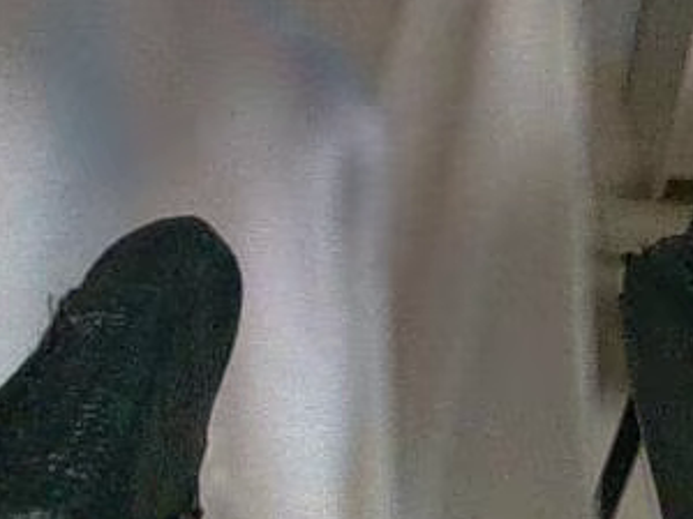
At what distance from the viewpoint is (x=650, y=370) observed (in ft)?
0.31

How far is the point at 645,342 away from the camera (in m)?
0.10

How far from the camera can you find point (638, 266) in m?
0.10

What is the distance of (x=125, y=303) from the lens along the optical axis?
0.08m

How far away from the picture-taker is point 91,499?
6.2 cm

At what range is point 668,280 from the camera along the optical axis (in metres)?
0.09
